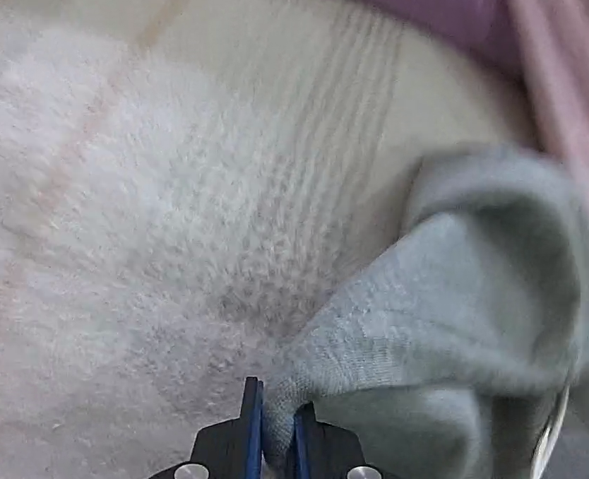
- Point (200, 359) from the fuzzy white blanket at (78, 224), distance?
- 0.089 m.
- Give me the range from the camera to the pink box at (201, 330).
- I can't tell, because I don't see any pink box.
